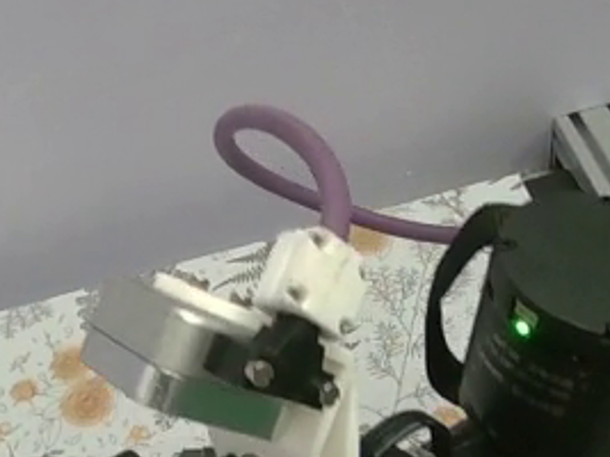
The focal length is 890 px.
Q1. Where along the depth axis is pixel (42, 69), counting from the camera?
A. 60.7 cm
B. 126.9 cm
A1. A

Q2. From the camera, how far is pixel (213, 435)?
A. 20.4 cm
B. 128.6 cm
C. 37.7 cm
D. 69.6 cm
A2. A

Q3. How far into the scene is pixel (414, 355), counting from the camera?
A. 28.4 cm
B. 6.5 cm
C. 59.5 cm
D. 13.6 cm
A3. C

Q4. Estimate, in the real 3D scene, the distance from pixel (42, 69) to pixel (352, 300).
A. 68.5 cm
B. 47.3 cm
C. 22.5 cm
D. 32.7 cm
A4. B

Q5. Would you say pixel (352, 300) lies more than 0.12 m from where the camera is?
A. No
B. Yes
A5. B

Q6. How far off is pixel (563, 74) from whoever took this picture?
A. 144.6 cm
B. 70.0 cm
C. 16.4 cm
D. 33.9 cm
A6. B

